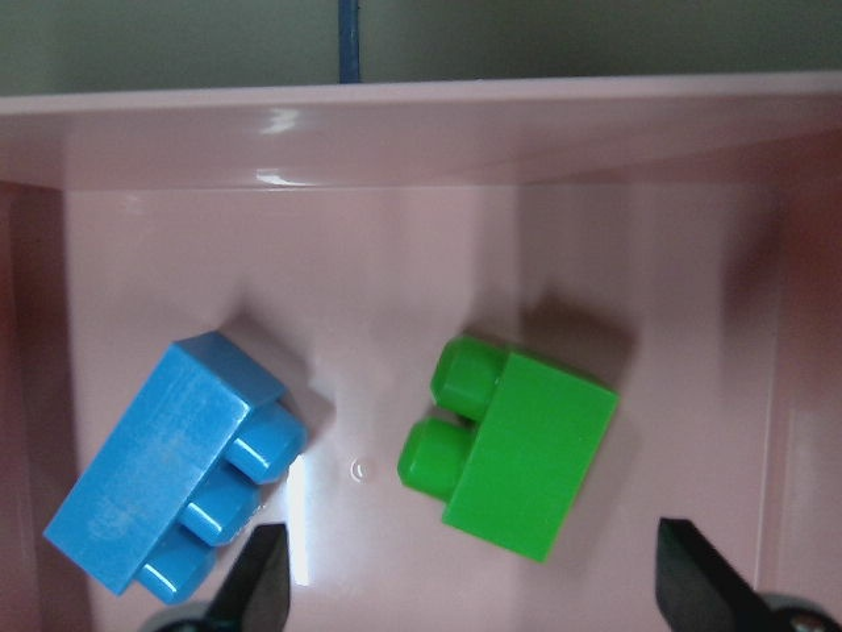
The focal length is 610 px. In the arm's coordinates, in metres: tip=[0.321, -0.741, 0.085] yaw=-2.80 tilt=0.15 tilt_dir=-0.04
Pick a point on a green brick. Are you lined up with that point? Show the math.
Green brick: at (520, 448)
Spot straight below the gripper: (478, 488)
Gap right in the picture: about 0.014 m
Gap up in the picture: about 0.013 m
Picture right, in the arm's axes = (cos(yaw), sin(yaw)) = (cos(-2.80), sin(-2.80)) = (-0.942, -0.335)
Picture up, in the arm's axes = (-sin(yaw), cos(yaw)) = (0.335, -0.942)
Move = gap right * picture right + gap up * picture up = 0.014 * (-0.942, -0.335) + 0.013 * (0.335, -0.942) = (-0.009, -0.017) m
Target = tip + move = (0.321, -0.741) + (-0.009, -0.017) = (0.312, -0.758) m
Distance to move = sqrt((-0.009)^2 + (-0.017)^2) = 0.019 m
Lined up (within 0.02 m)? 0.019 < 0.02, so yes
